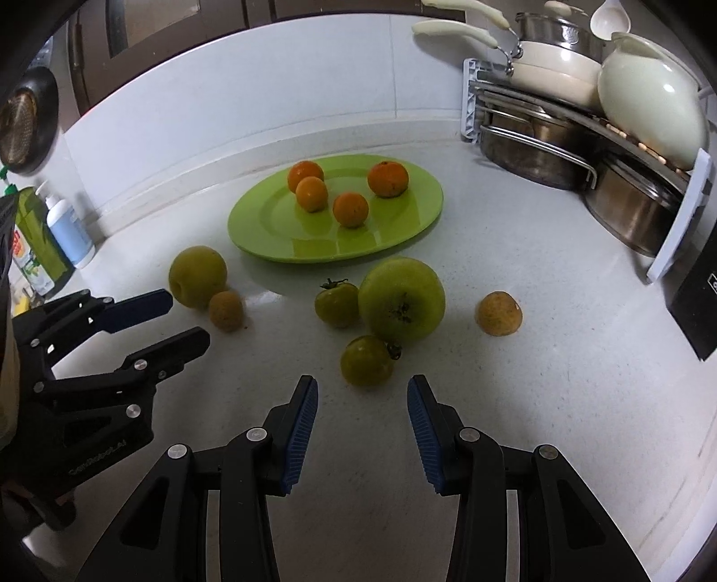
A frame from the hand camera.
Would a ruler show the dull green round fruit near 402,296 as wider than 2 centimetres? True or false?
True
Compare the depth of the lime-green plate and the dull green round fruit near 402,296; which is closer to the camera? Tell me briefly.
The nearer one is the dull green round fruit.
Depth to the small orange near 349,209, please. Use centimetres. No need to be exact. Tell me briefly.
The small orange near 349,209 sits about 23 centimetres away.
